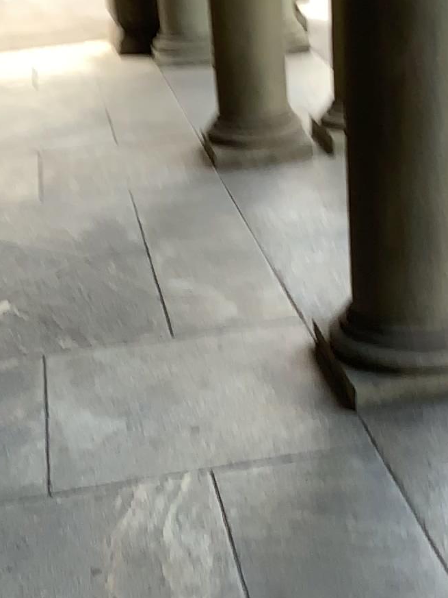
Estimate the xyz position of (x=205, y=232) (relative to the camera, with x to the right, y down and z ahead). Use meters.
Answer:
(-0.08, -0.30, 4.87)

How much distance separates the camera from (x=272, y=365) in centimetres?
368

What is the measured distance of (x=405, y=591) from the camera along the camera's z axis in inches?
101

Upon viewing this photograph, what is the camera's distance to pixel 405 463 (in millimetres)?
3066

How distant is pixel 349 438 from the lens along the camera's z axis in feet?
10.6

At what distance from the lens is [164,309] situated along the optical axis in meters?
4.17

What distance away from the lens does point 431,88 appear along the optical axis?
10.8 ft

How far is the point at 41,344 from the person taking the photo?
3.98 meters

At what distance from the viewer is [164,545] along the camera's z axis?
2824mm

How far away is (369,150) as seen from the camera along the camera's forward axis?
10.9 ft
